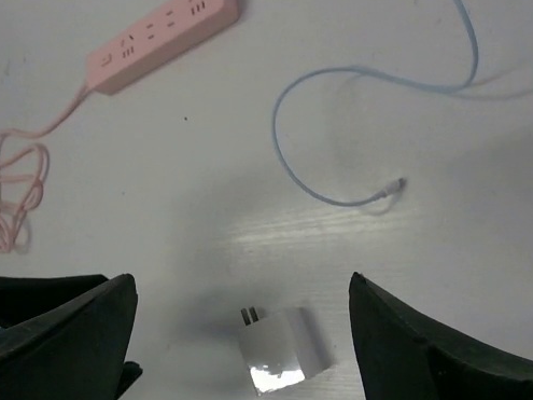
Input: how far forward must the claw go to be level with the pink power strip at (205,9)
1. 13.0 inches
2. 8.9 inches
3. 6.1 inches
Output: 1
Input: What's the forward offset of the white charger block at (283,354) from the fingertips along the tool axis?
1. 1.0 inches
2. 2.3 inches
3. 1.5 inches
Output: 2
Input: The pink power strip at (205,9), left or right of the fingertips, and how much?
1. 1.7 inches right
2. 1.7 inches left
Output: 2
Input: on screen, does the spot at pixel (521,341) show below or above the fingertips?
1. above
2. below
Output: 2
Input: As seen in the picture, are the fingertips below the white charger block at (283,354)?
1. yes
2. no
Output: 2
